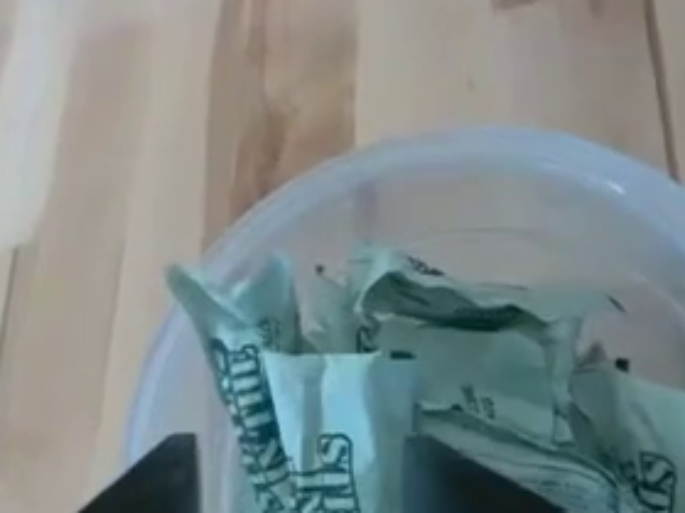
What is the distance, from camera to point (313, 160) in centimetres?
26.3

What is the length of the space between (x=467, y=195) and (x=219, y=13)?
0.201 meters

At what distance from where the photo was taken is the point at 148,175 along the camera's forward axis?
11.42 inches

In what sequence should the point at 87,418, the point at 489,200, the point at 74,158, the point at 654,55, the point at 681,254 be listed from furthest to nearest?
the point at 74,158 > the point at 87,418 > the point at 654,55 > the point at 489,200 > the point at 681,254

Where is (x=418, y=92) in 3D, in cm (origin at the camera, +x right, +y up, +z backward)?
(2.2, 5.0, -25.7)

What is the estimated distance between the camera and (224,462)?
0.149 m

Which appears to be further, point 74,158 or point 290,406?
point 74,158

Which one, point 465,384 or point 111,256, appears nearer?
point 465,384

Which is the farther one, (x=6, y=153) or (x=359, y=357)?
(x=6, y=153)

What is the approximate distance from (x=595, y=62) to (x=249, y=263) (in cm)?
13.4

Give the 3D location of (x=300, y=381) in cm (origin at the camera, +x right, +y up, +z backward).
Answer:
(-0.7, -2.0, -12.6)

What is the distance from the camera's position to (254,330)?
0.443 feet

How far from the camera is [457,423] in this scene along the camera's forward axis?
0.415 feet

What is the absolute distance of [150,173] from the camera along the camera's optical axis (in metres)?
0.290

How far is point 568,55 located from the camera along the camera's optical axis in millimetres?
241

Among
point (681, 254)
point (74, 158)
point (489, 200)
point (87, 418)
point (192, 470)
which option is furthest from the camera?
point (74, 158)

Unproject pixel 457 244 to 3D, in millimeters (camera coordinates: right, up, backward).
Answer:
(20, 2, -149)

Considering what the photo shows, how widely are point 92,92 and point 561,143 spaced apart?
24.1cm

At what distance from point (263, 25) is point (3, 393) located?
0.165 metres

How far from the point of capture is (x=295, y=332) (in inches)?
5.28

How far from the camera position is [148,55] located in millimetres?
318

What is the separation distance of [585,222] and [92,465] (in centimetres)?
17.9

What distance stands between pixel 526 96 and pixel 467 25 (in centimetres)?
3.5
